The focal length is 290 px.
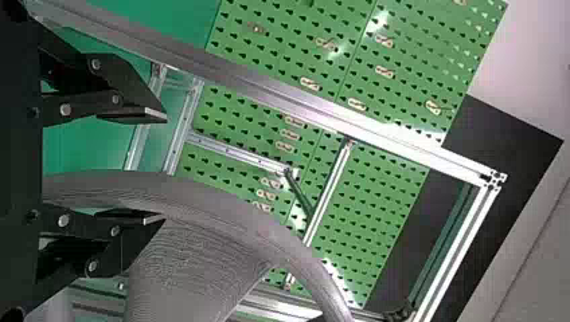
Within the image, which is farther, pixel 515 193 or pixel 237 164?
pixel 515 193

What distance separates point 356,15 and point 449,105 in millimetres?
523

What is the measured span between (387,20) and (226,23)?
1.933 ft

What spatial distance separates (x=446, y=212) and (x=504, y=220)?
0.358m

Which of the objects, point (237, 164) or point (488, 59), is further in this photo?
point (488, 59)

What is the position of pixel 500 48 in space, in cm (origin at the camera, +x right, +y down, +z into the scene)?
(96.4, -51.0, 128.0)

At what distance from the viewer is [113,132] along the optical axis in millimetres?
495

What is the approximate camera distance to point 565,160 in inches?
57.08

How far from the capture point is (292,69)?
3.445ft

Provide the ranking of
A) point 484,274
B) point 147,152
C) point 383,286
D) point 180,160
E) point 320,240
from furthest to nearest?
point 484,274 > point 383,286 > point 320,240 > point 180,160 > point 147,152

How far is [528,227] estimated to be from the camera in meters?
1.505

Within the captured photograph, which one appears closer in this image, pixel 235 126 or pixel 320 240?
pixel 235 126

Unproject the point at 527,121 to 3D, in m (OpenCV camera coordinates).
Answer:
(1.160, -0.199, 1.369)

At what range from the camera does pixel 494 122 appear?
128.3cm

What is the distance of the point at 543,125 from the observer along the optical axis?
1.388 m

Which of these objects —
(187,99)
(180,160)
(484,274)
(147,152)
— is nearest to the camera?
(147,152)

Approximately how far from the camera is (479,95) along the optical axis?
4.283 feet

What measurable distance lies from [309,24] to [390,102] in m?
0.425

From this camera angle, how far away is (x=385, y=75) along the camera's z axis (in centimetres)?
110.7

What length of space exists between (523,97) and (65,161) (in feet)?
5.682

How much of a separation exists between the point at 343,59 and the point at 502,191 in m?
1.003

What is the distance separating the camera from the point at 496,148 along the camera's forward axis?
130.9 cm

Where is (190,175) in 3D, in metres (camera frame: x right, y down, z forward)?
(-0.346, 0.044, 1.066)
